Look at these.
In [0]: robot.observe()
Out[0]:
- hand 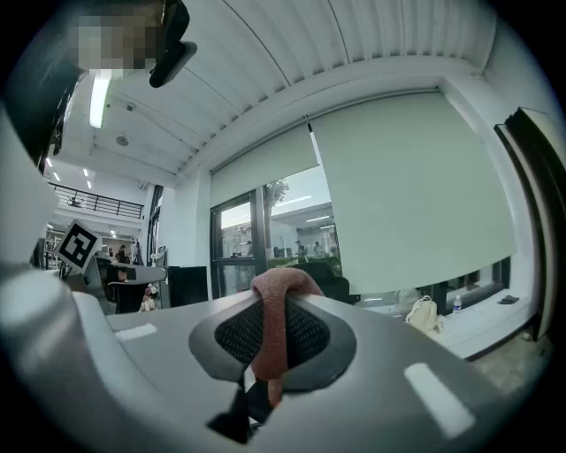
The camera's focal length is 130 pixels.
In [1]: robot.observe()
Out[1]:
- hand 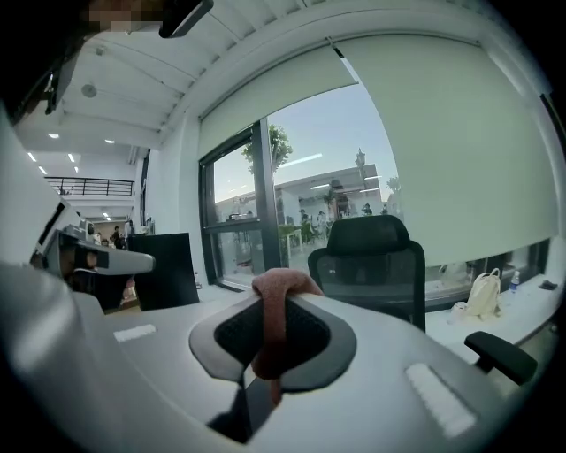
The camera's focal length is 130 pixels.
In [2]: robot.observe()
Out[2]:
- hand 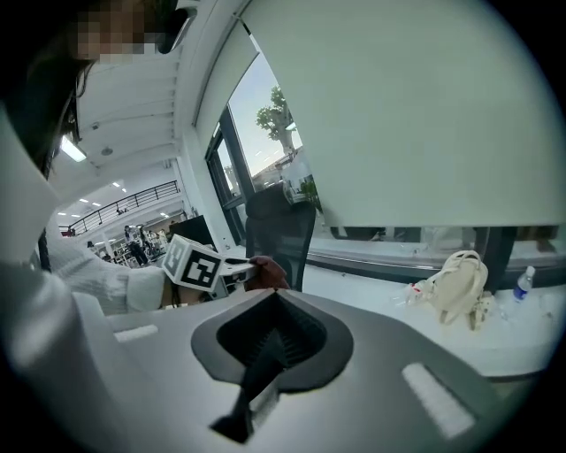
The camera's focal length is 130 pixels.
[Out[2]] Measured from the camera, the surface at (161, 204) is 5.16 m away.
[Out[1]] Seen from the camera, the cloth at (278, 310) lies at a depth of 0.08 m.
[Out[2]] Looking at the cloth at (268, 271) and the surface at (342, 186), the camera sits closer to the cloth at (268, 271).
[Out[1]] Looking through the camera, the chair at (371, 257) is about 0.49 m away.
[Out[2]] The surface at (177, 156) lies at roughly 2.41 m from the camera.
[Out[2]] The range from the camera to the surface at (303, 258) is 0.58 m.
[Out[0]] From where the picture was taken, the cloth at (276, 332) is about 0.08 m away.
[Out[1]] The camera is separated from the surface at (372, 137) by 0.59 m.
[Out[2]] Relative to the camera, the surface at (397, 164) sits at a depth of 0.34 m.
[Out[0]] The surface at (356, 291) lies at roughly 0.89 m from the camera.
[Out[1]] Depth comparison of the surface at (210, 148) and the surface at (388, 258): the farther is the surface at (210, 148).
